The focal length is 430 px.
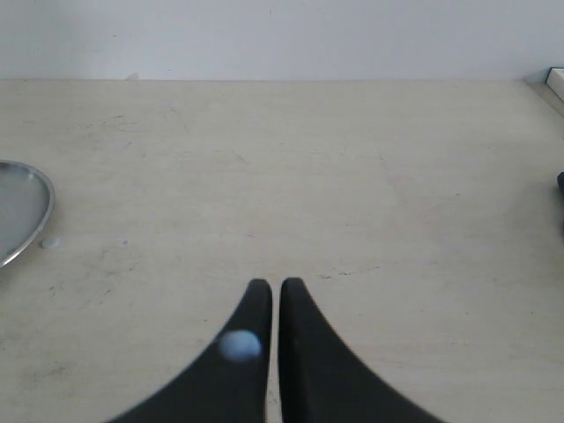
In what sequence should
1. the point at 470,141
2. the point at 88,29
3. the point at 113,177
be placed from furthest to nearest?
1. the point at 88,29
2. the point at 470,141
3. the point at 113,177

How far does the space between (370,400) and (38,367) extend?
0.28m

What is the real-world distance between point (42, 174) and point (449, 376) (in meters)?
0.40

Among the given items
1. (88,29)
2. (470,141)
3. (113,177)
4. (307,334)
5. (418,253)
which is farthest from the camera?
(88,29)

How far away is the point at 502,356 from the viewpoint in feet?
0.94

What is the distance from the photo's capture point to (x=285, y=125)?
552mm

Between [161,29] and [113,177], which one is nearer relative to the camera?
[113,177]

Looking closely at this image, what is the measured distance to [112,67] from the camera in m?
0.65

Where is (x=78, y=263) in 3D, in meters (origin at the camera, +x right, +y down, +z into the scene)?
(-0.164, 0.057, 0.356)

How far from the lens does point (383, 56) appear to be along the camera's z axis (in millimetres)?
641

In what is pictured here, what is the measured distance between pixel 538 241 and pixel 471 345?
0.14 meters

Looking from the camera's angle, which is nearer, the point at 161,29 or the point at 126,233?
the point at 126,233

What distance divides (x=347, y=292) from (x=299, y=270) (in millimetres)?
42

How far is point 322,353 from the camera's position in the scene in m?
0.08

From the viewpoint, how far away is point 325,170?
468 mm

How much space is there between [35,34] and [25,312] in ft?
1.50

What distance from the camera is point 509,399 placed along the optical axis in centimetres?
26.4

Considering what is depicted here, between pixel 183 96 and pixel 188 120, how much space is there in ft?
0.24

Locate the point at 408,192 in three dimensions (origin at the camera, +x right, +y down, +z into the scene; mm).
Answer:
(128, -1, 436)

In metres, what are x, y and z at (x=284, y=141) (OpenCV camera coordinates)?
(0.004, -0.062, 0.521)

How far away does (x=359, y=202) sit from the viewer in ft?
1.39

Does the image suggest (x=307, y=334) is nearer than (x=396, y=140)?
Yes

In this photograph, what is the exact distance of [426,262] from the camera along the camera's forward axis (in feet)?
1.17
